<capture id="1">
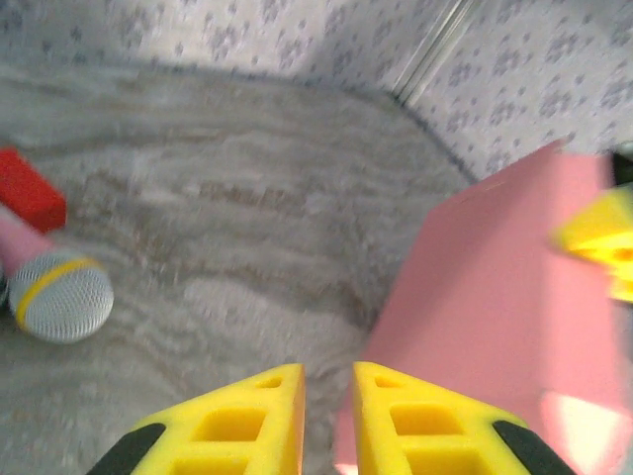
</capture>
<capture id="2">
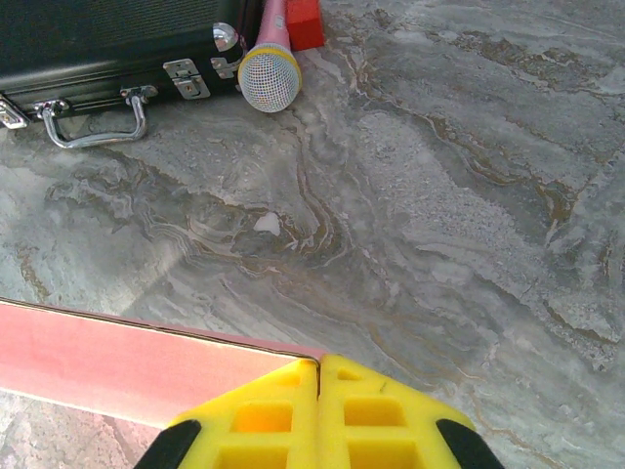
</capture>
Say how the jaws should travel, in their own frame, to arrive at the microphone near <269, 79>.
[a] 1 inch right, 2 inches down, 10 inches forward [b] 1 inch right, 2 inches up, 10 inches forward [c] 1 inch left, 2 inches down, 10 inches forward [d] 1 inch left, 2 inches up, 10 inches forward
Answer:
d
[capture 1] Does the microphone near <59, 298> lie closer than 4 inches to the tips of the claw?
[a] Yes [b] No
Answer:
b
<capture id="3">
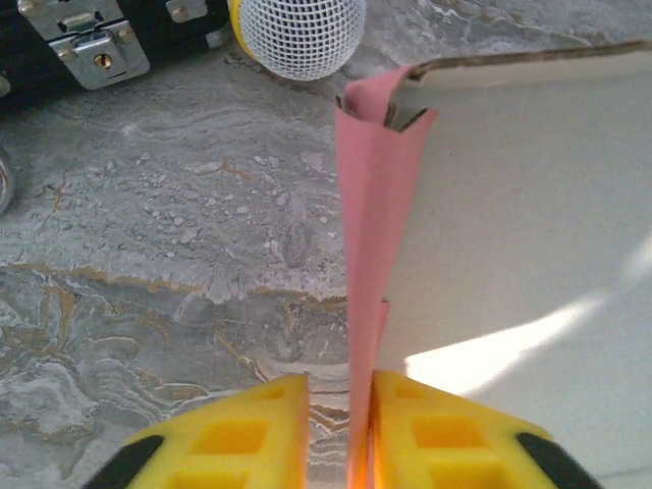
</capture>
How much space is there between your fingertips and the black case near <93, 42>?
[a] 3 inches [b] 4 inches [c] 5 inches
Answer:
c
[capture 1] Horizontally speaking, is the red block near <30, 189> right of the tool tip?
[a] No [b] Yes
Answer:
a
